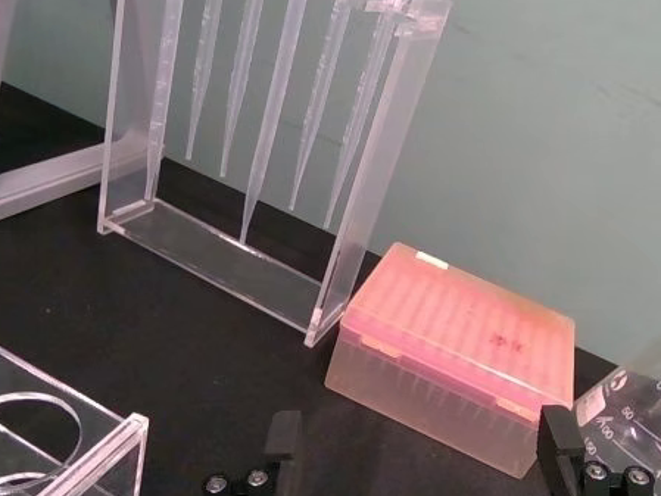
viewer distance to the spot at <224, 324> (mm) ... 325
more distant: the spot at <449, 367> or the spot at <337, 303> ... spot at <337, 303>
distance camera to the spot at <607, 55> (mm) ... 560
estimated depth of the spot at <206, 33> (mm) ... 302
